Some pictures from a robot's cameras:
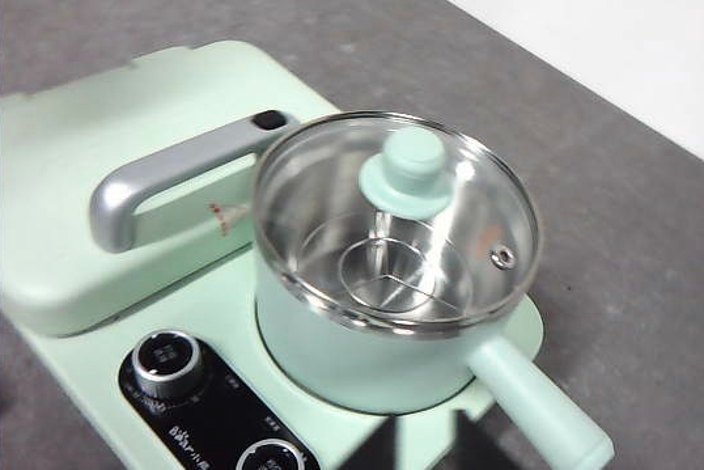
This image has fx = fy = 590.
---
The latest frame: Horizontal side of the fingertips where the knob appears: left
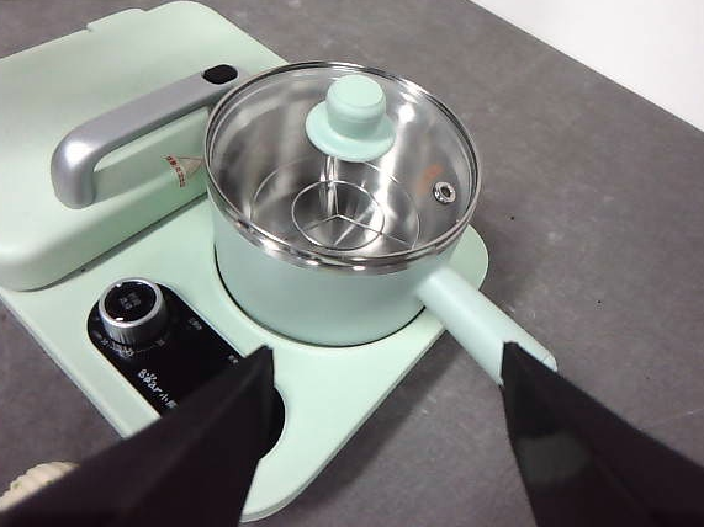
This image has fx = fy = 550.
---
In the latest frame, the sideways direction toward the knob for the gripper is left.
